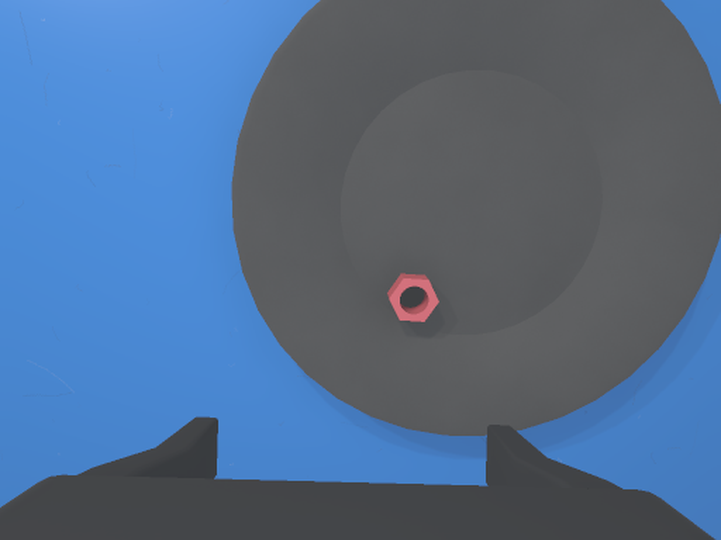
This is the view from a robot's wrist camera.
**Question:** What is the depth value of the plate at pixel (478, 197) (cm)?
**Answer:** 18.9 centimetres or so.

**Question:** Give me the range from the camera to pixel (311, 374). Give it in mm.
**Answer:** About 189 millimetres.

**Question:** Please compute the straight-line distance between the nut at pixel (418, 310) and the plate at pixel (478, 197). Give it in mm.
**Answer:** The distance is about 57 millimetres.

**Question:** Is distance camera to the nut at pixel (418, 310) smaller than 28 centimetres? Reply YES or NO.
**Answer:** YES.

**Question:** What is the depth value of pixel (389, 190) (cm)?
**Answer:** It's roughly 18.7 centimetres from the lens.

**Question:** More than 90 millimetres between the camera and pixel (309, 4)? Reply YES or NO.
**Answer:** YES.

